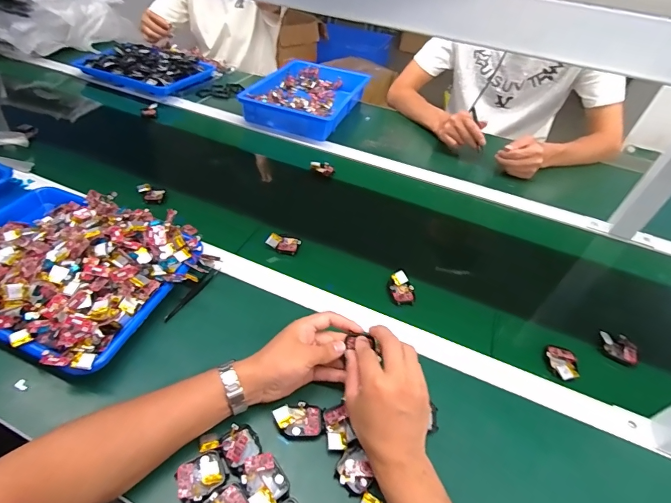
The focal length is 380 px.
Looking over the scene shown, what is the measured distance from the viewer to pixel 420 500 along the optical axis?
34.9cm

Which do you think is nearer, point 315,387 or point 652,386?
point 315,387

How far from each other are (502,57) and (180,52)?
0.861 meters

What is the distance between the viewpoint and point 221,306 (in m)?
0.551

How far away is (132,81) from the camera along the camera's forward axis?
963mm

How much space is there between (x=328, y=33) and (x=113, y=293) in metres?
2.543

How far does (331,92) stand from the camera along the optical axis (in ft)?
3.524

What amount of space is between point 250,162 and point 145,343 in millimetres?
1145

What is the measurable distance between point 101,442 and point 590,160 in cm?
109.1

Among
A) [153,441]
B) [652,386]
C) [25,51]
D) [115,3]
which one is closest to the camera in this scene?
[153,441]

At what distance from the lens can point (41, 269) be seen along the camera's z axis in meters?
0.454

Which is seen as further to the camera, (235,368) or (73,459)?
(235,368)

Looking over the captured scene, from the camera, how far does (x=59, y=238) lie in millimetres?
492

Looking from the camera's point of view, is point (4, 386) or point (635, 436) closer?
point (4, 386)

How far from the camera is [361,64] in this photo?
242.9 centimetres

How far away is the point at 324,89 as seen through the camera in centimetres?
107.7

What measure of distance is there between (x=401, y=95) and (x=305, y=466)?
94.6 centimetres

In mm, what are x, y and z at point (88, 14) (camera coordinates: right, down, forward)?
(-737, -705, 1091)

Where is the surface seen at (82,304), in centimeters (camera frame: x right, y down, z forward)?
(-31.0, 6.5, 44.7)

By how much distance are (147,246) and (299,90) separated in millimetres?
727

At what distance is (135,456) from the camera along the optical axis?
346 mm

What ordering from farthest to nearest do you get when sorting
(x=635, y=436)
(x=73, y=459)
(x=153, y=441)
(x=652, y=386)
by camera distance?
(x=652, y=386) → (x=635, y=436) → (x=153, y=441) → (x=73, y=459)

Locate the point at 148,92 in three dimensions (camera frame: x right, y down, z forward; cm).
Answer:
(-49.1, -41.6, 97.0)
